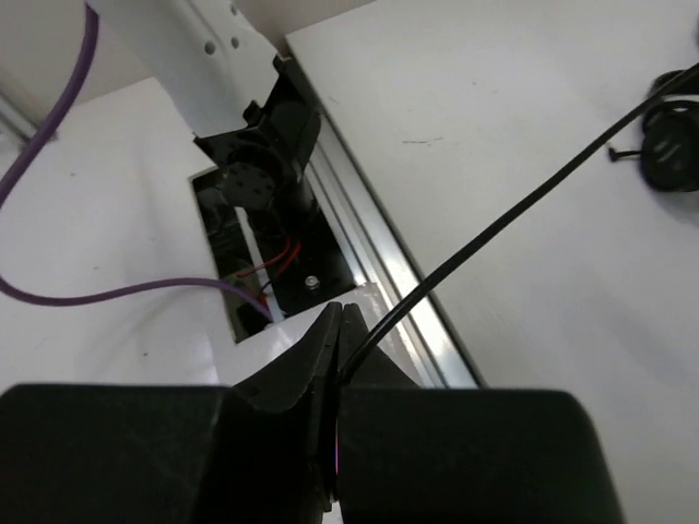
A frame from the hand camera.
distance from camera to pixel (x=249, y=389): 0.075 m
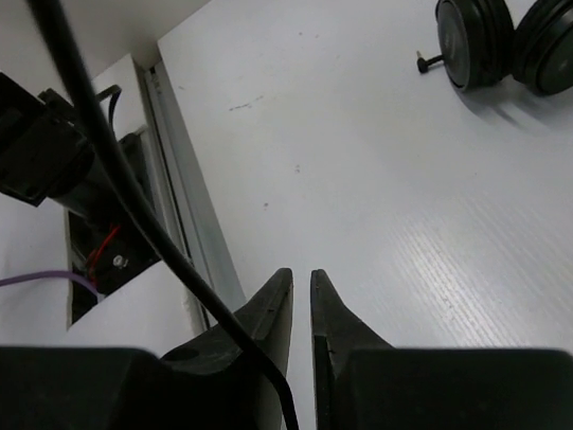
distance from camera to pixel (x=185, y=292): 0.336 m
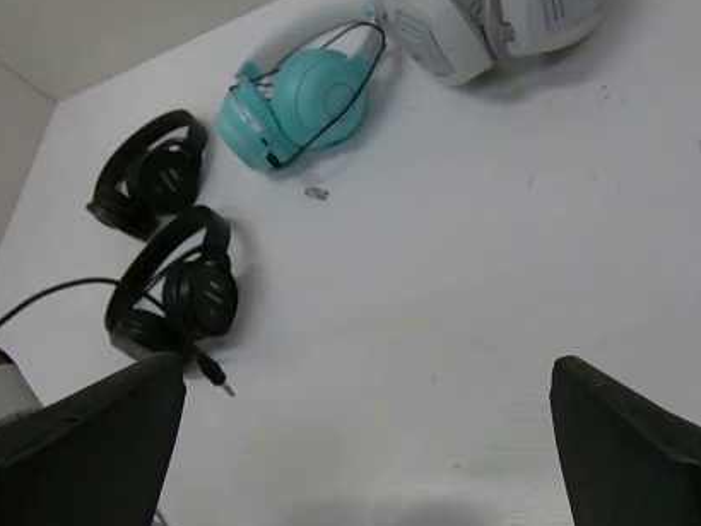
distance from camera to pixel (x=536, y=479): 0.385 m
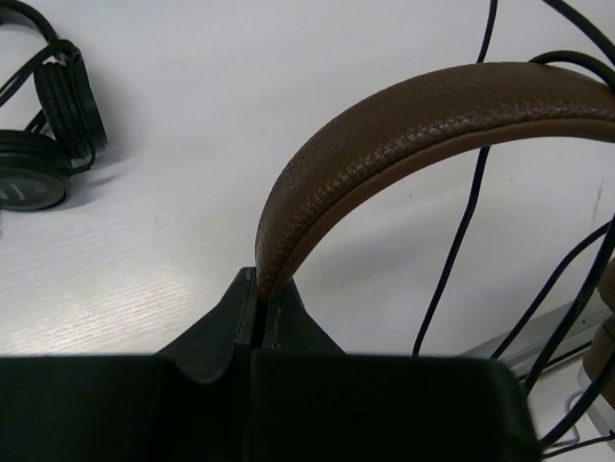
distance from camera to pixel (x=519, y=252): 0.397 m
